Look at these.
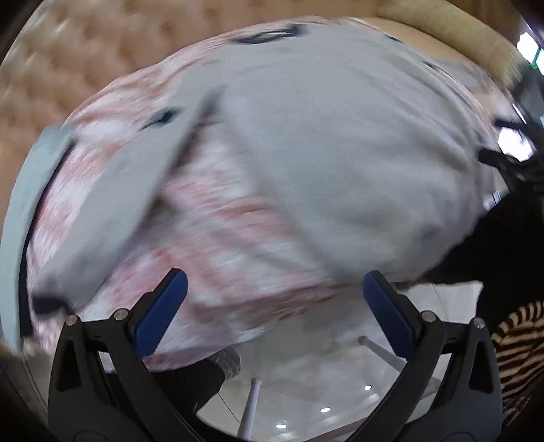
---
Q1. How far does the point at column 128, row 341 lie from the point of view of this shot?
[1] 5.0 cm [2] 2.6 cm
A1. 1

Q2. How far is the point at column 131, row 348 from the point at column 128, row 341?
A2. 0.5 cm

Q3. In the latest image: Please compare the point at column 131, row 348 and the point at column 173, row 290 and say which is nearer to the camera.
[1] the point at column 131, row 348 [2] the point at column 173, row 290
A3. 1

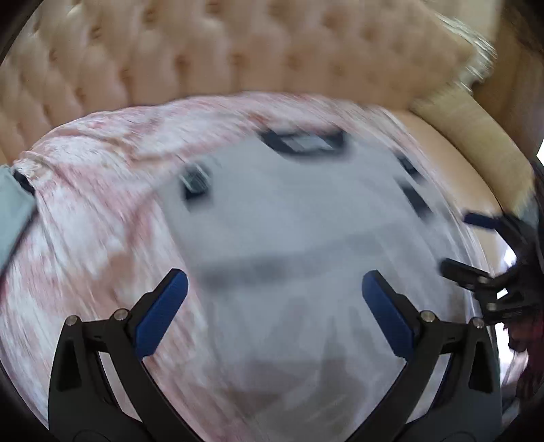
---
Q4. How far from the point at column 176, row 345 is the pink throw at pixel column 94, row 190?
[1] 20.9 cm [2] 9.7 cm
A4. 1

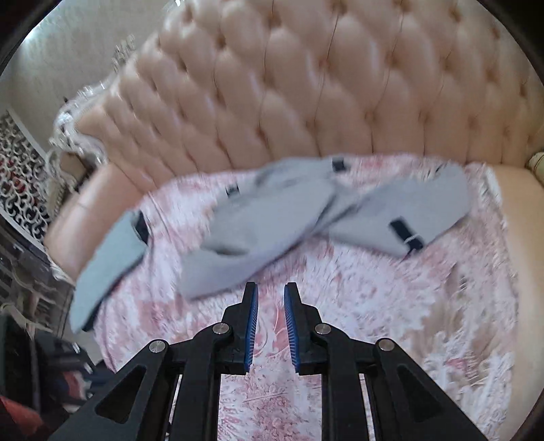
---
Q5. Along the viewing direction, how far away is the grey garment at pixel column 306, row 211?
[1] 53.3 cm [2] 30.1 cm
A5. 2

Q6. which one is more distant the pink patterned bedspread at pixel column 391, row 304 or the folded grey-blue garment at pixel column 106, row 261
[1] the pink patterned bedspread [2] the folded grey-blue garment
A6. 2

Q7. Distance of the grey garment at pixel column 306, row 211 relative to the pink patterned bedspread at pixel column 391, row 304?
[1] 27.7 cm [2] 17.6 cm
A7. 2

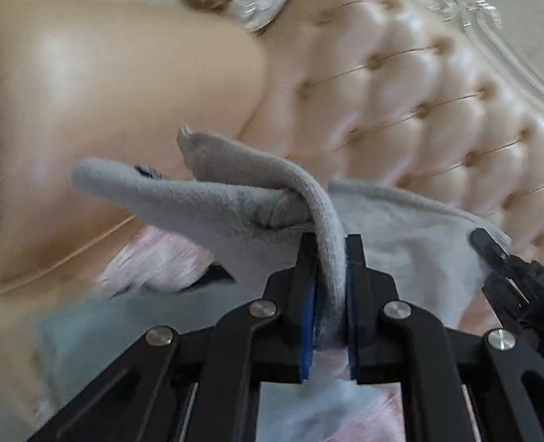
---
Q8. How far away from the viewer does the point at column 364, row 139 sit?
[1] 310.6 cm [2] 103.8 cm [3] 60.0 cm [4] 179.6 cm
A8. 3

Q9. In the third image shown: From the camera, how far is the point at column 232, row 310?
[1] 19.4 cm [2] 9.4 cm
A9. 2

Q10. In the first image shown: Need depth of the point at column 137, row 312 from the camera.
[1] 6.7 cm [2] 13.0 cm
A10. 1

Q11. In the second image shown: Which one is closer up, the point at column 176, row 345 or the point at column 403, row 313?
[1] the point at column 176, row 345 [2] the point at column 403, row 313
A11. 2

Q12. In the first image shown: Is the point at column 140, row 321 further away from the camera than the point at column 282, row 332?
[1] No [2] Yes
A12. 1

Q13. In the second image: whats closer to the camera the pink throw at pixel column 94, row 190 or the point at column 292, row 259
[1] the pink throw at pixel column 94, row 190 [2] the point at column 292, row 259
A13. 2

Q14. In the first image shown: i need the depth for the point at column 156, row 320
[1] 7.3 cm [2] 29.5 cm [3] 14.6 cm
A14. 1

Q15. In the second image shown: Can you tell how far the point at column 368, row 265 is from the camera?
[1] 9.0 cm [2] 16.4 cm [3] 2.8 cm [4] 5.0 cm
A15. 2

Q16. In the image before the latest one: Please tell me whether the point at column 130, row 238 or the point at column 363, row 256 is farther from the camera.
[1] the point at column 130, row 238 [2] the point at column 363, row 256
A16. 1

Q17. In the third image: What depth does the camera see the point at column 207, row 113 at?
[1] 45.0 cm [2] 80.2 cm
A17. 1

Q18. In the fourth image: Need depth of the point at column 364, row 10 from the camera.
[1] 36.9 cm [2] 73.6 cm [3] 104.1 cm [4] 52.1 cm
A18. 4

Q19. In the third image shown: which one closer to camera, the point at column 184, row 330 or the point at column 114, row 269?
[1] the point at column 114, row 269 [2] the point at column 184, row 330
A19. 2

